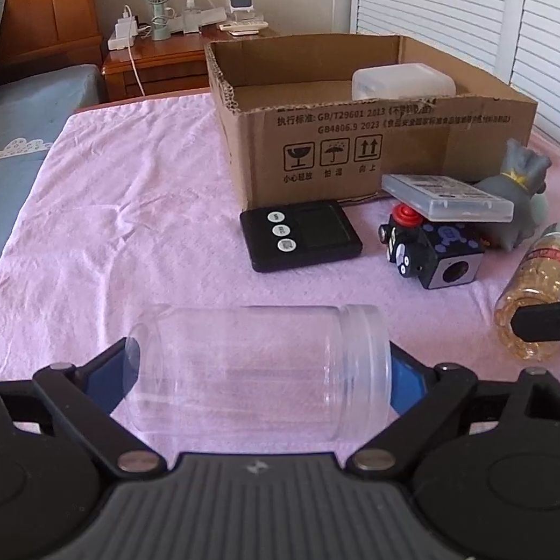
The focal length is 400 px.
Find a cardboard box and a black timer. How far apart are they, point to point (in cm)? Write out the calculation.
Cardboard box: at (298, 138), depth ≈ 23.8 cm
Black timer: at (301, 235), depth ≈ 24.5 cm
Offset in the image plane ≈ 5.9 cm
Depth offset = 24.5 - 23.8 = 0.7 cm
Distance = √(offset in the image plane² + depth offset²) = √(5.9² + 0.7²) = 5.9 cm
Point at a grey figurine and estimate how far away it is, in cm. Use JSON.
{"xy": [519, 179], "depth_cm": 22.4}
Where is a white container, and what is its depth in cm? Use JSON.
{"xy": [415, 79], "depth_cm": 32.4}
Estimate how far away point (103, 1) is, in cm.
100.7
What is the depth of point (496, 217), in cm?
19.1
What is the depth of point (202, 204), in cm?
28.7
